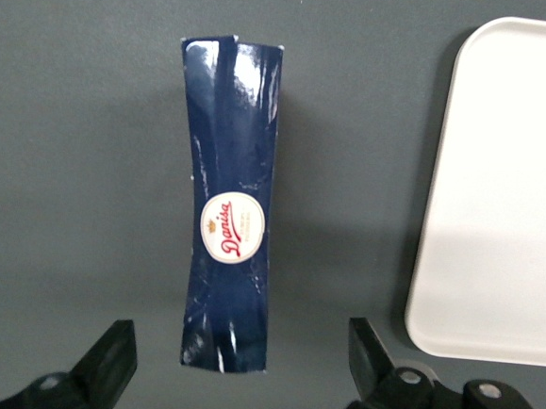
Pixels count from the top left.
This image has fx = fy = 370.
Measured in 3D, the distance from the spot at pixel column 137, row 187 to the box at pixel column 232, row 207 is 6 inches.
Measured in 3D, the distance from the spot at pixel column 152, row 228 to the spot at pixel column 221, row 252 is 6 inches.
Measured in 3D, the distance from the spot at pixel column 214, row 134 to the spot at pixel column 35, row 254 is 9 inches.
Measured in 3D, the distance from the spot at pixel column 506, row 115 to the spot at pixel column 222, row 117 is 9 inches.
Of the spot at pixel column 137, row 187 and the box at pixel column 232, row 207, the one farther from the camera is the spot at pixel column 137, row 187.
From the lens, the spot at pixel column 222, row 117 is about 6 inches away.
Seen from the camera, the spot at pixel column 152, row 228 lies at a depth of 11 inches.
